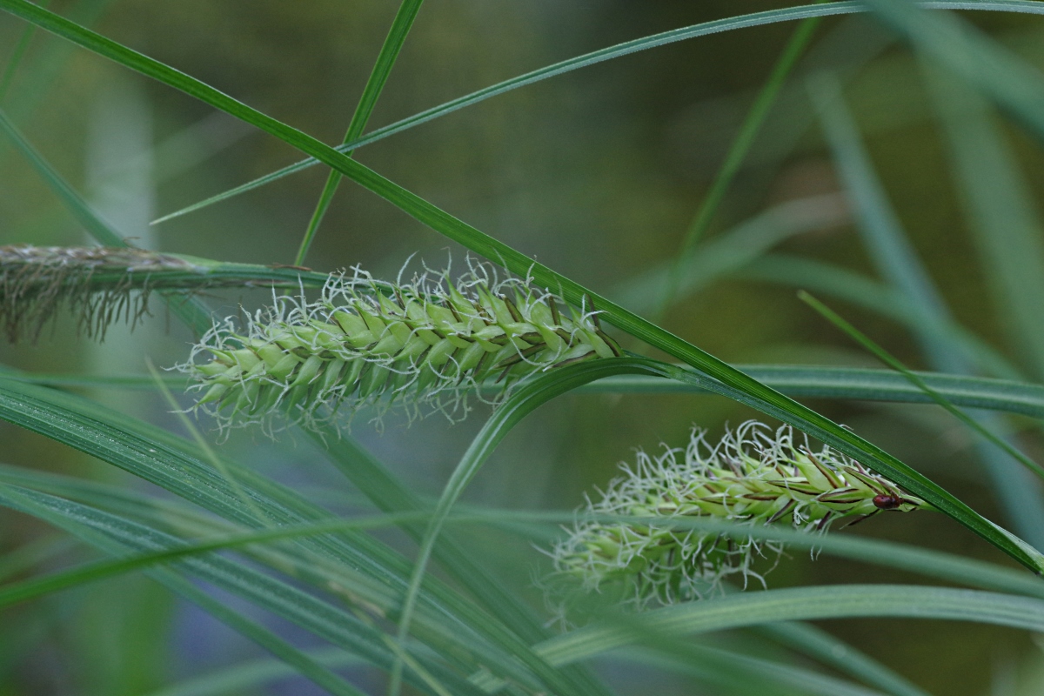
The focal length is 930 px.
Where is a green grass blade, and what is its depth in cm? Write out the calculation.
Position in the image: (737, 155)
Endpoints: (653, 315), (814, 16)
Apparent size = sqrt((814 - 653)^2 + (315 - 16)^2) = 340 px
Actual size ≈ 4.0 cm
Depth = focal length * actual size / apparent size = 930 * 4.0 / 340 = 10.9 cm
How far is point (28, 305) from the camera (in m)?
0.086
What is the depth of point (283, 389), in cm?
7.1
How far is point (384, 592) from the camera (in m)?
0.073
